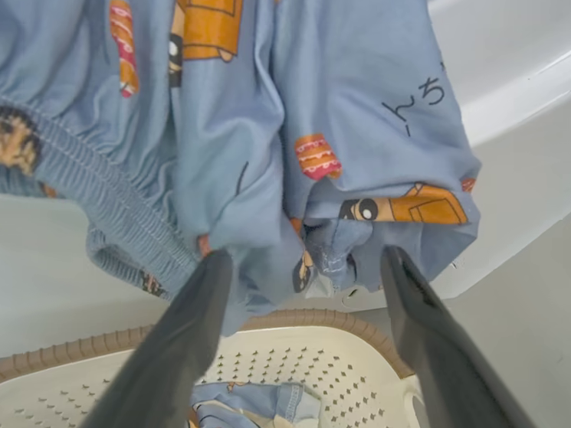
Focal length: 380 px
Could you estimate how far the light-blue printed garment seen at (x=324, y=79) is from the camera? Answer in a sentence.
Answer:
The depth of the light-blue printed garment seen at (x=324, y=79) is 11.3 cm.
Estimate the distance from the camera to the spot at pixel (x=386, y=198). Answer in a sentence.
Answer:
The spot at pixel (x=386, y=198) has a depth from the camera of 13.2 cm.
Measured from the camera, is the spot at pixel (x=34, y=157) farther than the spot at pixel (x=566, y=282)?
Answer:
nope
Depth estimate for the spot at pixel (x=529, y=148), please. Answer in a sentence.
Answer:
From the lens, the spot at pixel (x=529, y=148) is about 20.2 cm away.
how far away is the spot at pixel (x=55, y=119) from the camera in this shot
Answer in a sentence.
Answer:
Relative to the camera, the spot at pixel (x=55, y=119) sits at a depth of 9.7 cm.
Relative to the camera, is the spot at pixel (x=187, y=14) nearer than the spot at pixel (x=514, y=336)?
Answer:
yep
